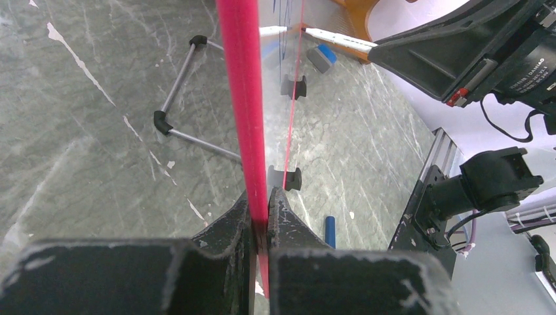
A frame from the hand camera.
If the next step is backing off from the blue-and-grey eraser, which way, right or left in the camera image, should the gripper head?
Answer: Left
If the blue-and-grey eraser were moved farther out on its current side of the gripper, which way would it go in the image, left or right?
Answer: Right
